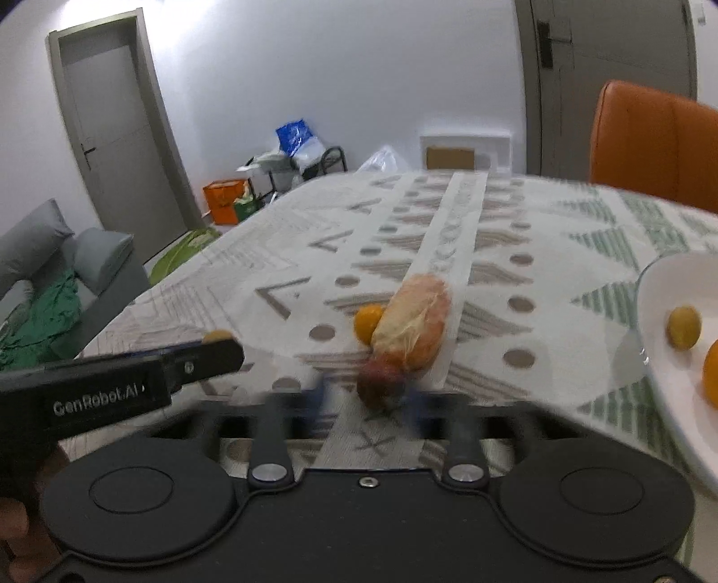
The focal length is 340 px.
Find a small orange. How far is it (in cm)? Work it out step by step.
Position in the image: (370, 314)
Opposite edges: (358, 339), (373, 304)
Span in pixels = √((373 - 358)² + (339 - 304)²) = 38 px
Physical span ≈ 2.2 cm
Distance from the camera = focal length · physical span / span in pixels = 340 · 2.2 / 38 = 19.7 cm
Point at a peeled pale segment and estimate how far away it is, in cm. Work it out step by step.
Position in the image: (409, 331)
Opposite edges: (387, 306), (443, 334)
Span in pixels = √((443 - 387)² + (334 - 306)²) = 63 px
Physical span ≈ 3.6 cm
Distance from the camera = focal length · physical span / span in pixels = 340 · 3.6 / 63 = 19.4 cm
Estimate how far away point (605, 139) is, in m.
0.42
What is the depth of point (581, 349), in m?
0.16
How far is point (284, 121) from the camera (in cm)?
179.7
